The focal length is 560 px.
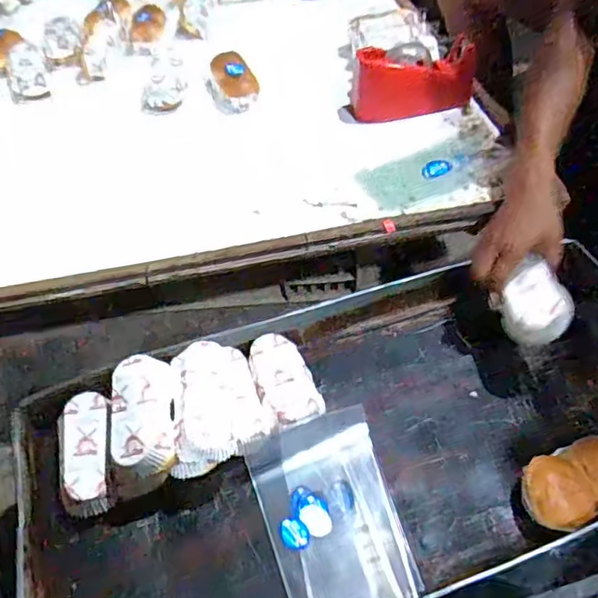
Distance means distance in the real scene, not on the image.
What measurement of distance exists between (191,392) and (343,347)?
0.247 meters

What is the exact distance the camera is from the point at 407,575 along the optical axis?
594 mm

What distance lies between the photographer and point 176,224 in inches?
32.58

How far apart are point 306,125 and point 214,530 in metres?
0.674

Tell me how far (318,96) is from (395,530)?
2.485ft

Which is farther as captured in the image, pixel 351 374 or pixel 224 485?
pixel 351 374

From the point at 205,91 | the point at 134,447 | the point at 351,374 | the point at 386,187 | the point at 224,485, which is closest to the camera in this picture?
the point at 134,447

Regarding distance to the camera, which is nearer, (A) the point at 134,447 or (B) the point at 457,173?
(A) the point at 134,447

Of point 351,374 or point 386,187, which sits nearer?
point 351,374

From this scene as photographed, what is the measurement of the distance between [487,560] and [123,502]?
0.418 meters

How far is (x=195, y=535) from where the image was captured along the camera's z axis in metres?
0.642

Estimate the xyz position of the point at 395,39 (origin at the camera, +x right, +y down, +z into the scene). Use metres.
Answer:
(0.186, -0.499, 1.070)

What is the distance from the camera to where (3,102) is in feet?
3.432

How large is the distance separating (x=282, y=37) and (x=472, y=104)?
1.477 feet

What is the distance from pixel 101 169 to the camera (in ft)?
2.972

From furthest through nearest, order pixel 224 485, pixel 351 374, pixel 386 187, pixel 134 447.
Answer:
pixel 386 187 > pixel 351 374 > pixel 224 485 > pixel 134 447

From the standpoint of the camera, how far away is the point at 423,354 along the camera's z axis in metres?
0.795

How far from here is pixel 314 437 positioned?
69.7 cm

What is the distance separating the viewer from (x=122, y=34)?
114.4cm

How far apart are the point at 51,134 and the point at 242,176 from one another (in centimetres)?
36.5

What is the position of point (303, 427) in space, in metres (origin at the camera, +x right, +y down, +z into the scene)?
(0.006, 0.162, 0.704)

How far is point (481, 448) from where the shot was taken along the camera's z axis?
2.277ft

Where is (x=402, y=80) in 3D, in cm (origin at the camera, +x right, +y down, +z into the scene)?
(18.0, -38.0, 96.9)
